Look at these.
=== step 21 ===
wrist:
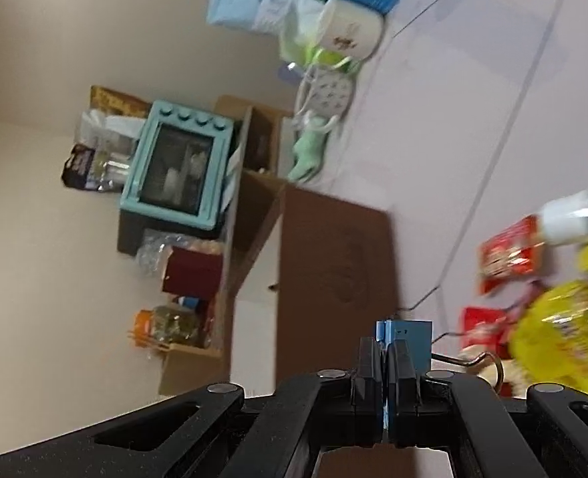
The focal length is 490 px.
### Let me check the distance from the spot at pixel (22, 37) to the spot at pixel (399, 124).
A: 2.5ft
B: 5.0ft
B

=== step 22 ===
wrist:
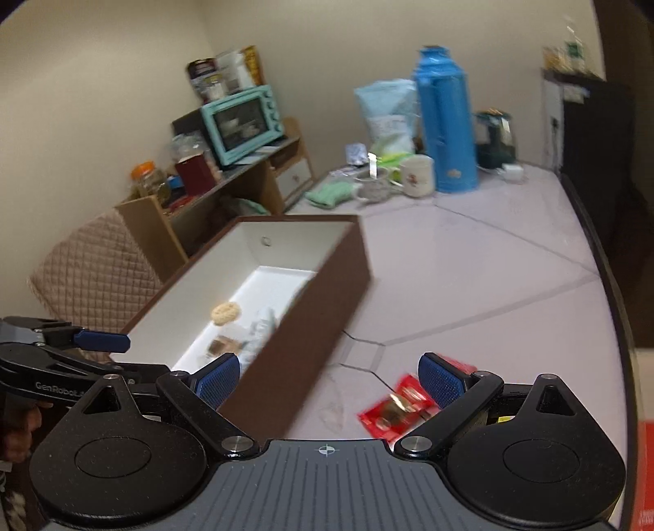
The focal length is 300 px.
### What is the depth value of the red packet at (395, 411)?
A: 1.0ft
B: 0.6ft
A

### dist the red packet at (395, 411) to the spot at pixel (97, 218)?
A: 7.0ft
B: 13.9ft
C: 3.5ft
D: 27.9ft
C

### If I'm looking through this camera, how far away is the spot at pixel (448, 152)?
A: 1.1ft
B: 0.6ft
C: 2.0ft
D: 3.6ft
C

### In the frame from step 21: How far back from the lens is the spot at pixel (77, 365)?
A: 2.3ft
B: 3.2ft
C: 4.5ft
C

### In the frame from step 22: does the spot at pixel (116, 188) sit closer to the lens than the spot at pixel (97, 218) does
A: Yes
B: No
B

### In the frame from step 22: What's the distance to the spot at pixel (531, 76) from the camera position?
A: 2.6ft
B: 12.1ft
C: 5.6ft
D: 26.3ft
A

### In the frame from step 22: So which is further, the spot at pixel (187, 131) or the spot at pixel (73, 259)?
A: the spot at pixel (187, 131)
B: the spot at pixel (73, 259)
A

